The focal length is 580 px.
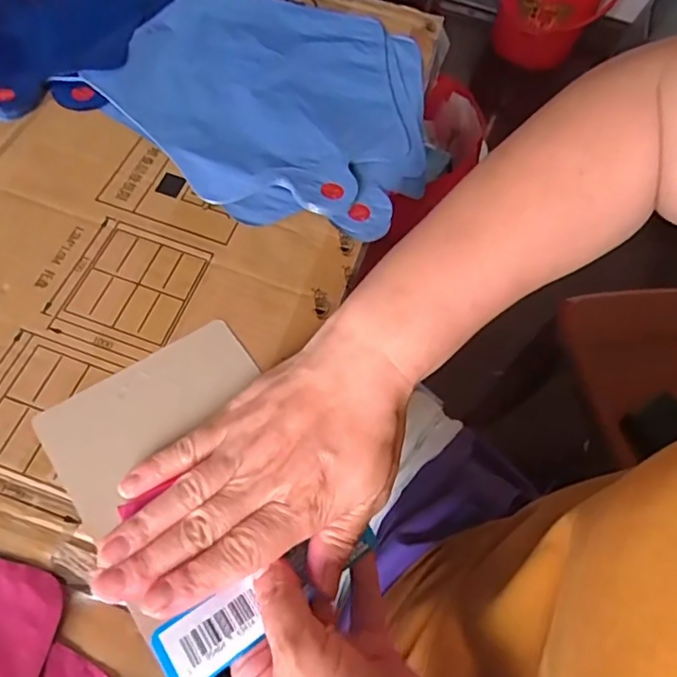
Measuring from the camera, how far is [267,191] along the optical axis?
15.13 inches

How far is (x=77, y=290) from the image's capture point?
329mm

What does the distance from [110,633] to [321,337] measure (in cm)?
16.5

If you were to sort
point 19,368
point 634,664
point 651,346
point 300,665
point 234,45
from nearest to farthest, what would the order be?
point 634,664 < point 300,665 < point 19,368 < point 234,45 < point 651,346

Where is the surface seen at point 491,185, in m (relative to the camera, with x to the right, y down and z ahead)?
(0.074, -0.075, 0.286)

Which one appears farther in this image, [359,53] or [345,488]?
[359,53]

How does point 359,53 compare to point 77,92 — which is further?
point 359,53

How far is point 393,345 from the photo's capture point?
0.916 ft

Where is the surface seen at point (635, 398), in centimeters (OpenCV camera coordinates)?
(39.2, 7.9, 79.9)

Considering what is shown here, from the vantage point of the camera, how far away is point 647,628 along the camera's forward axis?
0.597 ft

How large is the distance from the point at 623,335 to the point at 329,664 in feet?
2.248

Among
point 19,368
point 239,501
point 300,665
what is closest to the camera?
point 300,665

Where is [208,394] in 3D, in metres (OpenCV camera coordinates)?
(-0.071, 0.030, 0.311)

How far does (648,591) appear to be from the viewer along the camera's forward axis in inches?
7.36

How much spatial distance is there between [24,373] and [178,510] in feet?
0.388

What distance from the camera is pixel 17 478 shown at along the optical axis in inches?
10.84

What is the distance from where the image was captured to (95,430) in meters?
0.292

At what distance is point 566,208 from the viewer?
10.95 inches

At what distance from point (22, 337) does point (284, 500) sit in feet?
0.570

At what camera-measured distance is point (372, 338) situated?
27.9cm

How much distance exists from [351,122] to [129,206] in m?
0.178

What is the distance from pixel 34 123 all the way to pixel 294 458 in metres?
0.303

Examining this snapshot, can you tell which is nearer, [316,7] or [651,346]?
[316,7]
